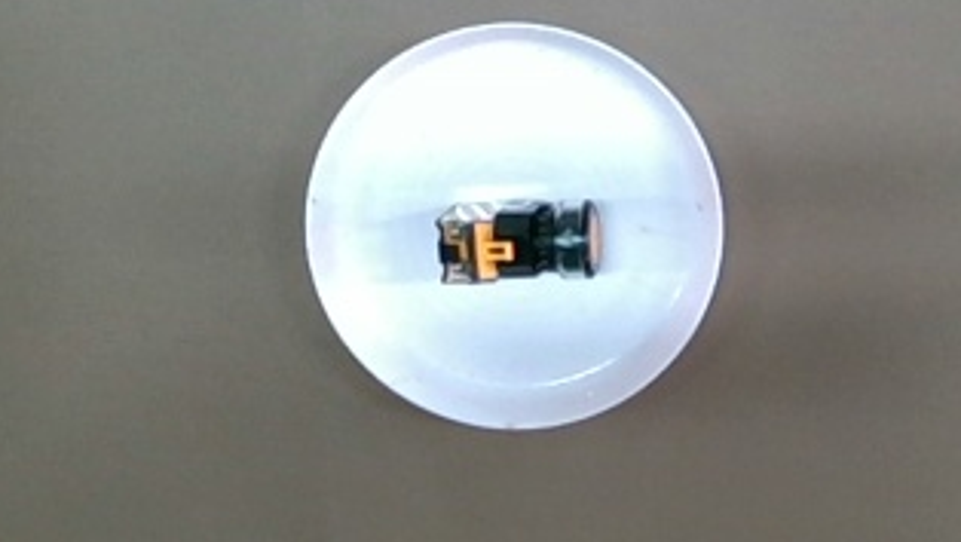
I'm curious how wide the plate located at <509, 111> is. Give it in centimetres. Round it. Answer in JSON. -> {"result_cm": 18}
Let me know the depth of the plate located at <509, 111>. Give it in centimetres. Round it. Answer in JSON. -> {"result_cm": 53}
